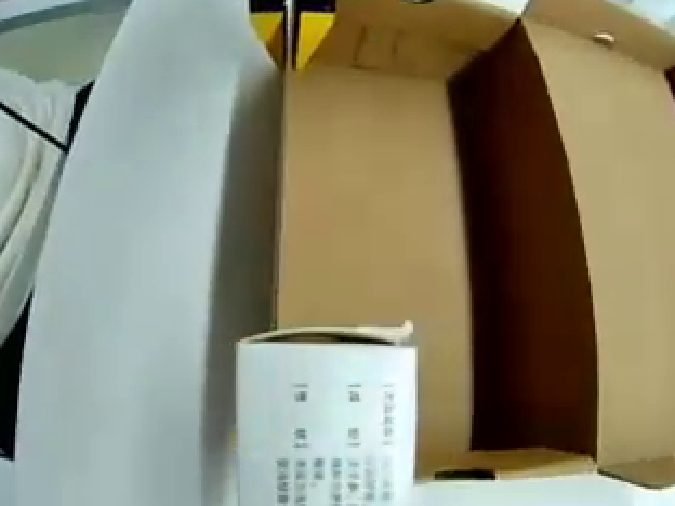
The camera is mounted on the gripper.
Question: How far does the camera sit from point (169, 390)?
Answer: 23.5 cm.

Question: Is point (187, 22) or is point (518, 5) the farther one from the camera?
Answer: Point (518, 5).

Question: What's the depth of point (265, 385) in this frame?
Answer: 6.8 cm.

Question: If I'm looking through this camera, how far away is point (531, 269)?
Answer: 25.3 cm.

